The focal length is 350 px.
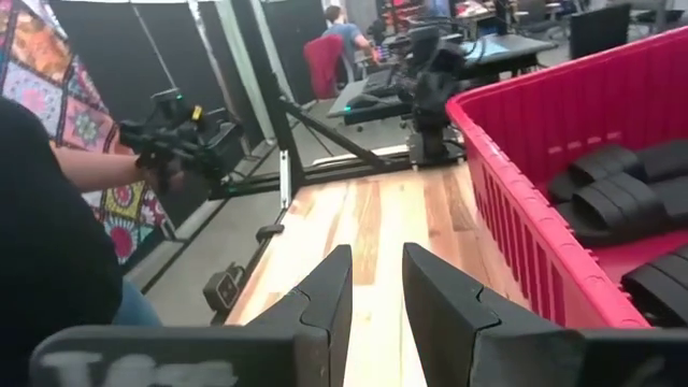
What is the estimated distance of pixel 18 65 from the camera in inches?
71.13

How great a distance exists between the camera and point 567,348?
0.039 meters

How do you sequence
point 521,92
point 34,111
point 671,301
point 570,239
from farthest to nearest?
point 34,111 > point 521,92 > point 671,301 > point 570,239

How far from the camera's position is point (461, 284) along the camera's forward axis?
0.077 meters

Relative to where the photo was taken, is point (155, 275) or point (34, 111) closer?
point (34, 111)

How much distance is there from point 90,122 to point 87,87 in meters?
0.222

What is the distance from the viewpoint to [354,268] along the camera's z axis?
1.899 ft

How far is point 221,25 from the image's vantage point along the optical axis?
3792 mm

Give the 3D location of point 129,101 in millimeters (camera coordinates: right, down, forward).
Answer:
(-1534, -674, 2471)

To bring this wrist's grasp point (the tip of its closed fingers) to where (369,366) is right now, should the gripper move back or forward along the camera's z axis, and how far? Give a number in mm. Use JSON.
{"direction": "forward", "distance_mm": 300}

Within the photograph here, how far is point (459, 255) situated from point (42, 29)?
2.563 metres

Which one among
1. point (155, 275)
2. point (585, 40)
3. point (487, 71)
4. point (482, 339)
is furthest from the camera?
point (585, 40)

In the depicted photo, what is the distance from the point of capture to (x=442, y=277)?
0.080 m

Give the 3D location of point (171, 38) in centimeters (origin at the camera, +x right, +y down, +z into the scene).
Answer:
(-148.8, -135.5, 297.4)

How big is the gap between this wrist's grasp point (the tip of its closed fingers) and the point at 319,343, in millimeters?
61

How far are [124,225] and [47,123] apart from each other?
708mm

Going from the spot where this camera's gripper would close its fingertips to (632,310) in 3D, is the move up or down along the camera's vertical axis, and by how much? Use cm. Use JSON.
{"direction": "down", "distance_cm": 3.9}

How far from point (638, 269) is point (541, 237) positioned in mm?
213

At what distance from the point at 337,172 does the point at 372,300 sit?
0.471 m

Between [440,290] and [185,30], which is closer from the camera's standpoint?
[440,290]

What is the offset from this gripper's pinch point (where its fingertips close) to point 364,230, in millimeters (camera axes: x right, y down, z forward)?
(27, 47, 562)

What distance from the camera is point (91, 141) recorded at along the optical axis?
2143mm

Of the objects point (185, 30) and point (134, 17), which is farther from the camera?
point (185, 30)

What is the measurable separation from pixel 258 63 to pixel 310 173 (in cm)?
30.7

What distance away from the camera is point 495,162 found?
0.358 metres

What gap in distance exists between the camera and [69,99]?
2.045 metres

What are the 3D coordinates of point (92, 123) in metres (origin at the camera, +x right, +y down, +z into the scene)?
(-1.579, -0.459, 2.171)
